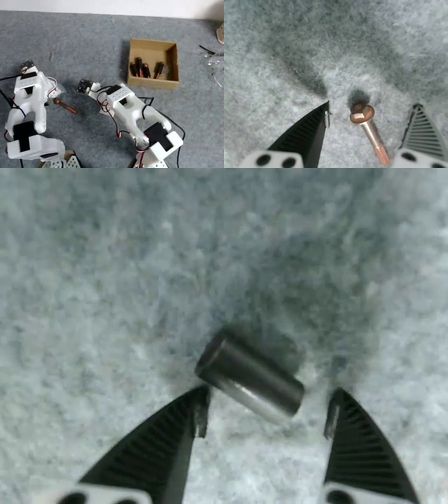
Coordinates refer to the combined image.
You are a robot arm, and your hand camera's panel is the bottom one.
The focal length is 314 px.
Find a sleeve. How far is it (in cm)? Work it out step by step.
Location: (251, 376)
Opposite edges: (206, 346), (298, 407)
Span in the image = √((298 − 206)² + (407 − 346)²) = 110 px
Physical span ≈ 3.8 cm
Distance from the camera = focal length × physical span / span in the image = 314 × 3.8 / 110 = 10.8 cm
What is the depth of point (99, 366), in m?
0.108
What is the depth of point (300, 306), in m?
0.104
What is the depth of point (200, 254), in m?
0.097
